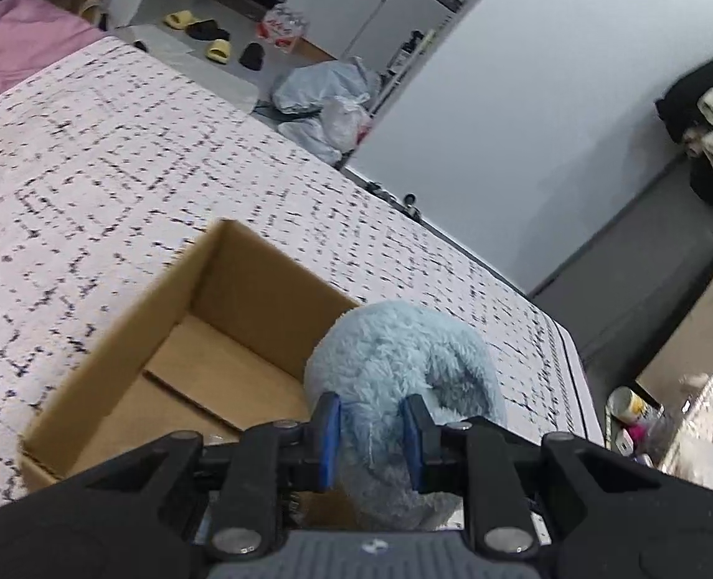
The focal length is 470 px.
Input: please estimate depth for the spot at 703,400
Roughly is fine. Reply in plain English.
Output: Along the camera's viewing axis, the spot at 703,400 is 26 in out.
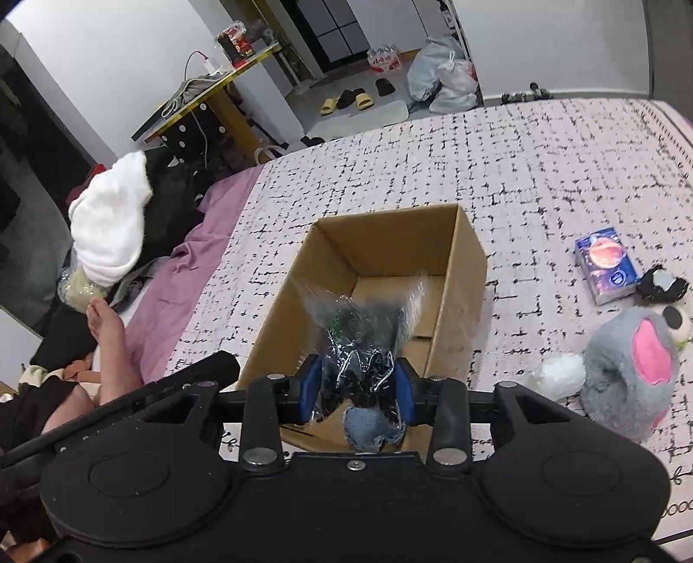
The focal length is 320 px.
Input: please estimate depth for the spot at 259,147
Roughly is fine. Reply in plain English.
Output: Along the camera's viewing axis, the spot at 259,147 is 43 in out.
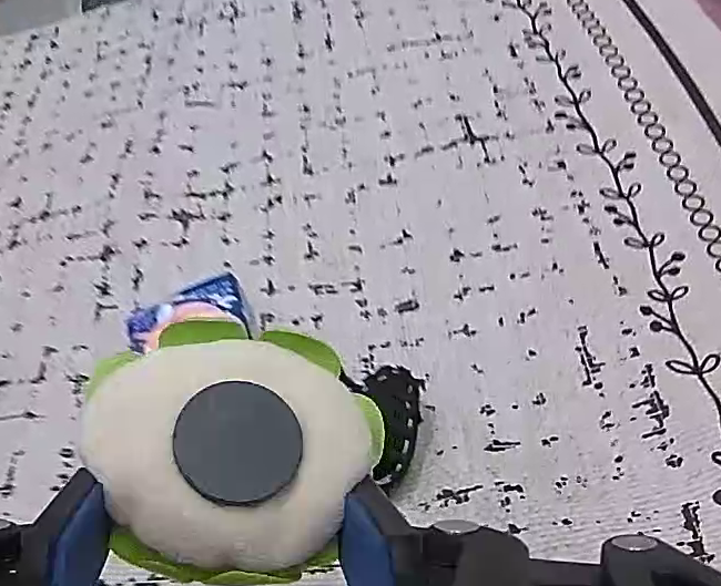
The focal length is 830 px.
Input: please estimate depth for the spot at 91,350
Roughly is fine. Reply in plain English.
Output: Along the camera's viewing axis, the spot at 91,350 is 15 in out.
